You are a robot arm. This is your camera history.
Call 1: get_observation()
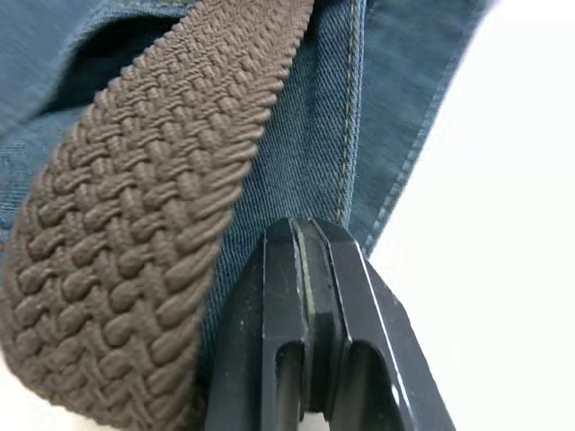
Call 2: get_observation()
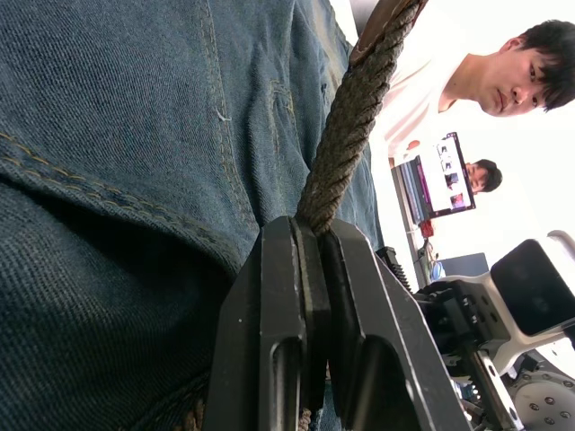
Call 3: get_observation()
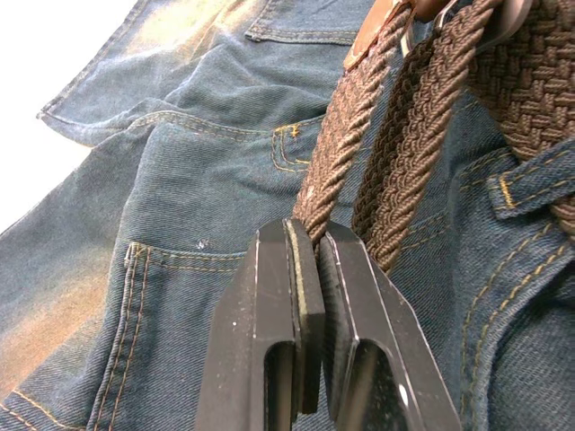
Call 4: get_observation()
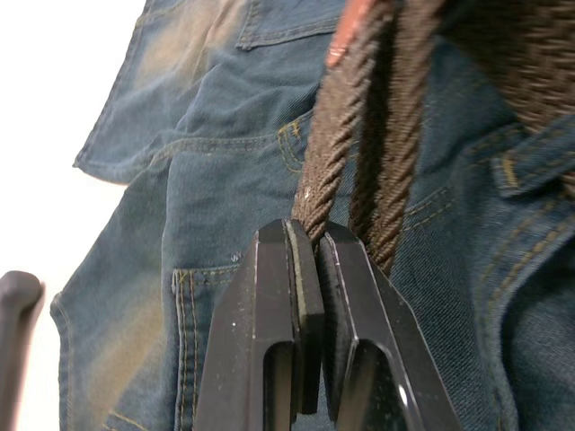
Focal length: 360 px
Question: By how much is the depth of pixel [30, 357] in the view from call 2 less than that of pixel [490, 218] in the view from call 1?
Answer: 0.057 metres

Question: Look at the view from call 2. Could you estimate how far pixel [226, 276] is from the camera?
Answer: 0.109 metres

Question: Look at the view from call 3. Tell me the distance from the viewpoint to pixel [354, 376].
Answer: 0.061 metres

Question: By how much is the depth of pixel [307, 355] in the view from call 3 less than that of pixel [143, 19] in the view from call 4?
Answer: 0.358 metres

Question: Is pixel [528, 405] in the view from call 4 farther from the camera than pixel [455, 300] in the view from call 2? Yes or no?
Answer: No

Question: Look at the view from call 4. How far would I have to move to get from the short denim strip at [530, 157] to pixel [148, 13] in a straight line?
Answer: 0.447 metres

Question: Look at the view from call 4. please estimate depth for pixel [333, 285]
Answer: 0.069 metres

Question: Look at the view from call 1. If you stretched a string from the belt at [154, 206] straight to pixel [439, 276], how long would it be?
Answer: 0.090 metres

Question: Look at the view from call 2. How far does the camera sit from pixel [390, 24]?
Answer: 0.075 metres

